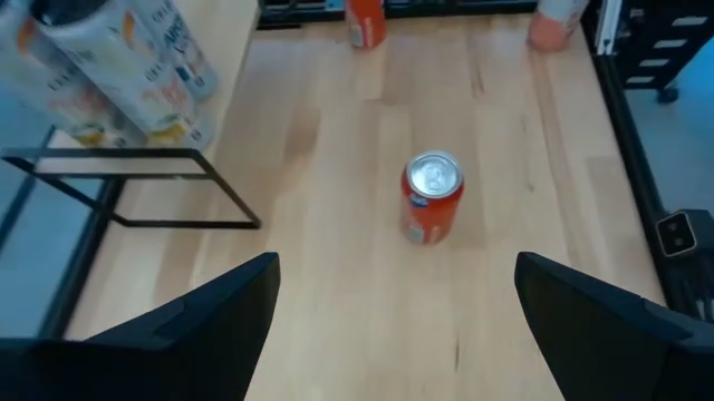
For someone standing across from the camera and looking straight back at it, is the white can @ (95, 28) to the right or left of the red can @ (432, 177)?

right

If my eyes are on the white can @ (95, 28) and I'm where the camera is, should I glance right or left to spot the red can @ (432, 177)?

right

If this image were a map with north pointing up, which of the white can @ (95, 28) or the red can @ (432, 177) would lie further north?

the white can

